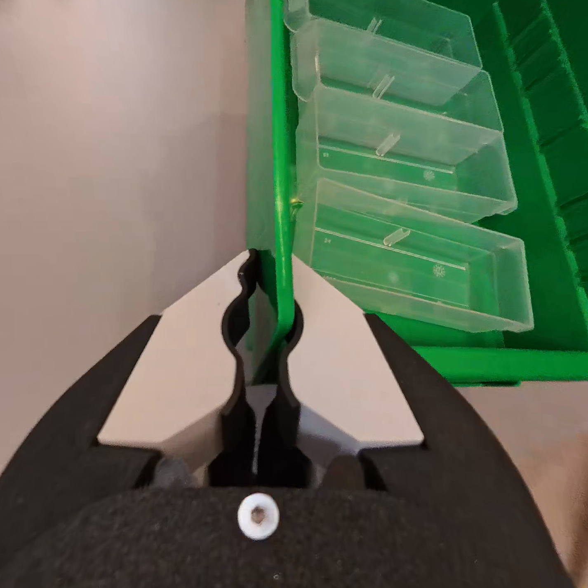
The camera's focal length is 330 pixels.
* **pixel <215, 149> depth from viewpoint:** 28.0 cm
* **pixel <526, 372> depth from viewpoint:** 17.7 cm
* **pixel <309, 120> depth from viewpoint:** 20.3 cm
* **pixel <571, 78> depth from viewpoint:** 21.7 cm
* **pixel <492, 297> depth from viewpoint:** 22.6 cm
